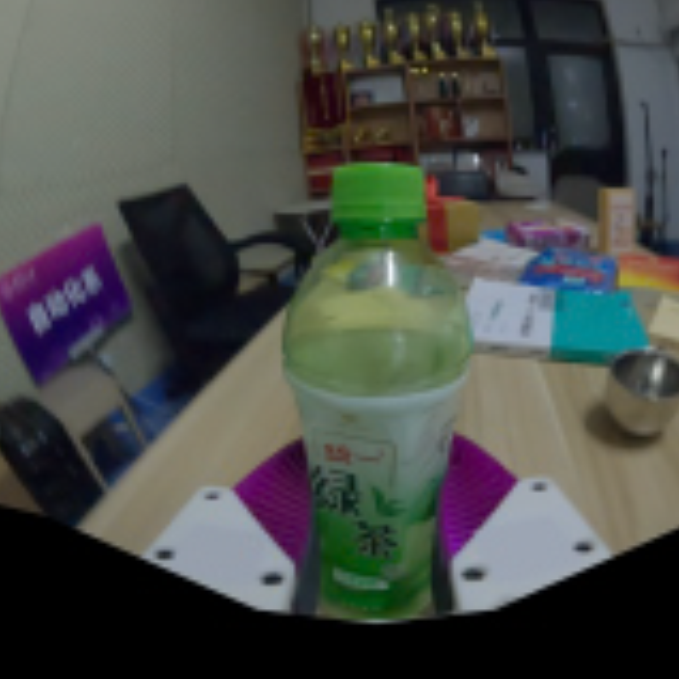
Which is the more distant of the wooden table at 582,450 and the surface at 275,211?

The surface at 275,211

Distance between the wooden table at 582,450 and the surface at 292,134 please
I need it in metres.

3.09 m

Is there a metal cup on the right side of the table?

Yes, there is.

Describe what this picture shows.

A gripper is at a green-capped drink bottle over a wooden table scattered with books, packages and a metal cup, with a black office chair, a purple sign and a shelf of trophies in the room behind.

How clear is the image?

The image is rather soft and blurry, especially in the background.

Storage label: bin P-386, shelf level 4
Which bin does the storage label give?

P-386

